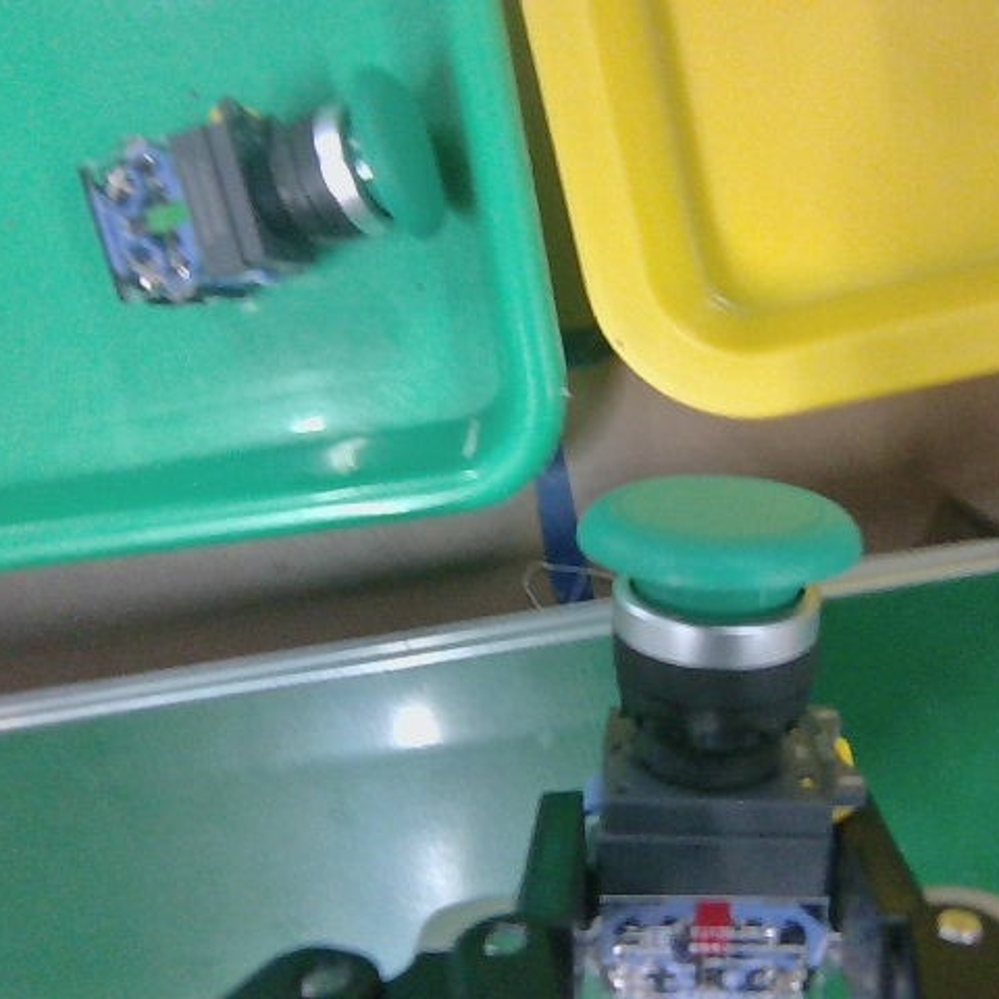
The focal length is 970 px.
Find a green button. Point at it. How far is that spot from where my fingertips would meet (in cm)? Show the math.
Where the fingertips would meet: at (701, 848), depth ≈ 16.0 cm
Green button: at (706, 546), depth ≈ 12.6 cm
Ahead = object depth - fingertip depth = 12.6 - 16.0 = -3.4 cm
Right of the fingertips ≈ -0.2 cm
Down from the fingertips ≈ -5.2 cm
Total distance = sqrt(ahead^2 + right^2 + down^2) = sqrt((-3.4)^2 + (-0.2)^2 + (-5.2)^2) = 6.2 cm
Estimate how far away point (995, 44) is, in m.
0.22
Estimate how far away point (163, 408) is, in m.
0.27
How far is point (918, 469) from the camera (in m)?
0.24
